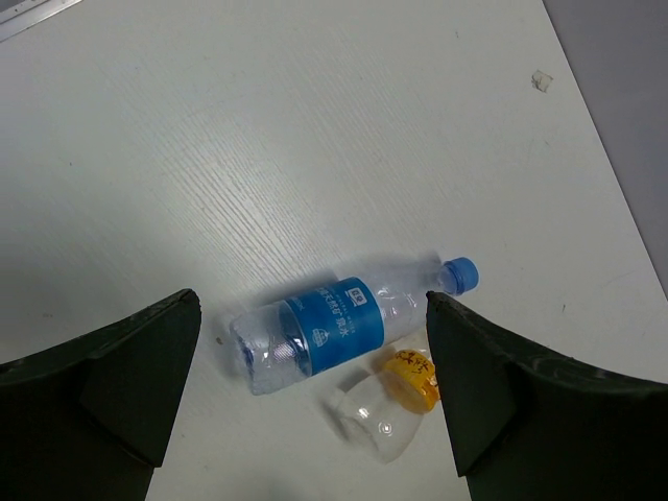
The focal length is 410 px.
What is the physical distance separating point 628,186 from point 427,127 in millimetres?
310

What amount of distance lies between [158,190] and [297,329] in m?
0.15

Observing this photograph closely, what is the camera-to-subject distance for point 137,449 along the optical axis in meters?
0.10

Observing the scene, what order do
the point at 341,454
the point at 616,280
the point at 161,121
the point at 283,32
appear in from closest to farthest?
the point at 161,121 → the point at 283,32 → the point at 341,454 → the point at 616,280

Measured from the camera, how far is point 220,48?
0.32 meters

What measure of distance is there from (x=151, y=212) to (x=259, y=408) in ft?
0.60

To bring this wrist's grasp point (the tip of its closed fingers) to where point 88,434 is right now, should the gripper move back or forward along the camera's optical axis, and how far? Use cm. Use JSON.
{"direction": "back", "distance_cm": 6.8}

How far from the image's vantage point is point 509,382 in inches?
3.17

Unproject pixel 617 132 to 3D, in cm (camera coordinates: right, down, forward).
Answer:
(34.6, -14.5, 48.1)

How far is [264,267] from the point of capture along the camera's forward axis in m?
0.34

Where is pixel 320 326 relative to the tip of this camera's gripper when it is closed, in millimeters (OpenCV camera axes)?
(2, 36, 151)

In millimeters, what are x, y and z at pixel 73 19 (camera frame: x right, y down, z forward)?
(-172, -160, 276)

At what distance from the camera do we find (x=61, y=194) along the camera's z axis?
279mm

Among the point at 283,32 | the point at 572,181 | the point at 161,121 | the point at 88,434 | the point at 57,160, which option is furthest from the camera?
the point at 572,181

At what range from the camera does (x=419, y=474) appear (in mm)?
417

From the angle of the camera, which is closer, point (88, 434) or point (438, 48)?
point (88, 434)

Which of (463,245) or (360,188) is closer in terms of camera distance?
(360,188)

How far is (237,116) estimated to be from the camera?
323mm

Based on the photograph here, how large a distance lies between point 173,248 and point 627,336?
58.4 centimetres

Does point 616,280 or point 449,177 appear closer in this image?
point 449,177

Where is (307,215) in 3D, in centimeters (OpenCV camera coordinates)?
(-1.6, -3.3, 35.2)

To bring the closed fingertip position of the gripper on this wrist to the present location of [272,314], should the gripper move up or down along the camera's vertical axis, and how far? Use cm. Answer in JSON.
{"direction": "down", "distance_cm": 2.9}

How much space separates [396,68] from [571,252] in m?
0.31

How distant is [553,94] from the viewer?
0.46m

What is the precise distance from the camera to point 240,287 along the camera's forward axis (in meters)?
0.33

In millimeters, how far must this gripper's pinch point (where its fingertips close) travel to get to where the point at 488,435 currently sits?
76

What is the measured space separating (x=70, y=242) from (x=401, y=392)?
0.941ft
